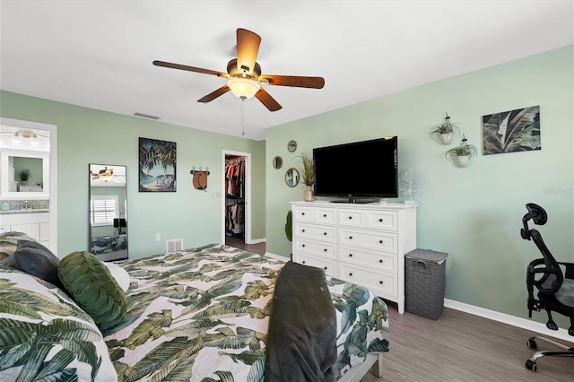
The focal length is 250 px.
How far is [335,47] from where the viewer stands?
2166 millimetres

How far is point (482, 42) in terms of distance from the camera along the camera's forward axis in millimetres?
2111

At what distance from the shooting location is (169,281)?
5.67 ft

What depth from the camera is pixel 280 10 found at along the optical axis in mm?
1716

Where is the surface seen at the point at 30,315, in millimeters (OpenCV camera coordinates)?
(-703, 341, 684)

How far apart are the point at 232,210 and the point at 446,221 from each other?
15.8 ft

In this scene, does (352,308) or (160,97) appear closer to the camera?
(352,308)

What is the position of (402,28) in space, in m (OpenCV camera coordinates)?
(0.89, -1.25, 1.92)

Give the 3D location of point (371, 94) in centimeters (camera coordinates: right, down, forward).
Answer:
(110, -125, 323)

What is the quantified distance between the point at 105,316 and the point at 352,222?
8.13 feet

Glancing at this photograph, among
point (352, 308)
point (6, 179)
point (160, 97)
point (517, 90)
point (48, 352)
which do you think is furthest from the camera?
point (6, 179)

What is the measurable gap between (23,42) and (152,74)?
0.95 metres

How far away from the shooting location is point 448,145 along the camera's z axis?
109 inches

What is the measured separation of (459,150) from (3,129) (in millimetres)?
6426

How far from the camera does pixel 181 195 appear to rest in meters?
4.75

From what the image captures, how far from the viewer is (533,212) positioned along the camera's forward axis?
6.15ft

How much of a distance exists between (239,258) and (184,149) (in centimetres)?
326

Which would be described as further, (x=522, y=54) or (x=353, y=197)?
(x=353, y=197)

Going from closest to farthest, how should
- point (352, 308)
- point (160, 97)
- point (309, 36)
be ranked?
point (352, 308), point (309, 36), point (160, 97)

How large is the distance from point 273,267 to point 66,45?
2577 millimetres

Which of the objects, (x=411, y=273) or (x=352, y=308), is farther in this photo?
(x=411, y=273)

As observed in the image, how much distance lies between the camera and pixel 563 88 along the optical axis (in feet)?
7.11

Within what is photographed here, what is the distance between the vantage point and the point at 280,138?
15.3ft
